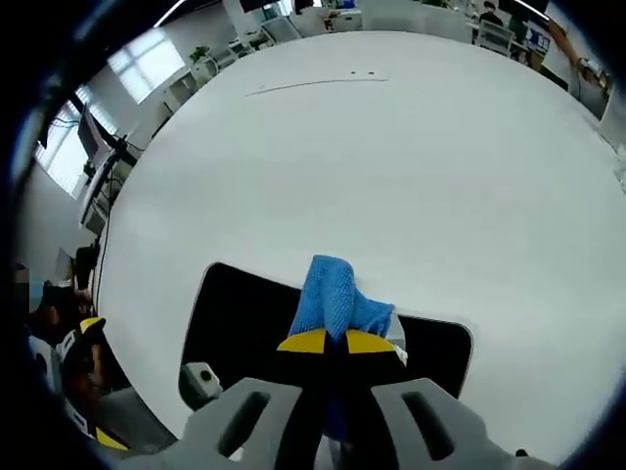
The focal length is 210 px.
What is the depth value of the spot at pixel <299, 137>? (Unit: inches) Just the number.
8.3
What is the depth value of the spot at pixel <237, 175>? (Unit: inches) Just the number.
8.2
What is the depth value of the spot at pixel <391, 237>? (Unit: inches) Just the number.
5.7
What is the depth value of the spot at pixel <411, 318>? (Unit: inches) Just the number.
4.6
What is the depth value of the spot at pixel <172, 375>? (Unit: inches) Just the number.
5.2
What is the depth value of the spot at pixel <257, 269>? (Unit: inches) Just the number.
6.2
